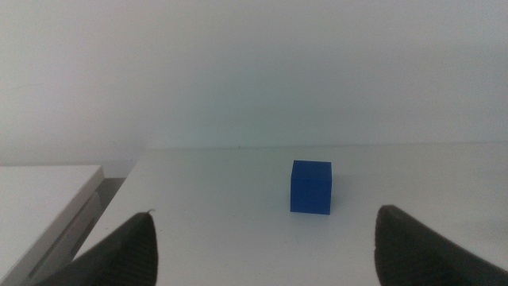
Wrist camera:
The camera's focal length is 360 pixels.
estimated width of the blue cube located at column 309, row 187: 0.05 m
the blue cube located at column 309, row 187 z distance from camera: 0.45 m
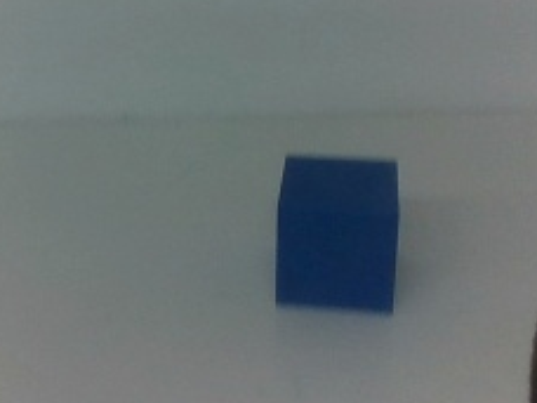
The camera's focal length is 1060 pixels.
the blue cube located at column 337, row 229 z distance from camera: 0.45 m
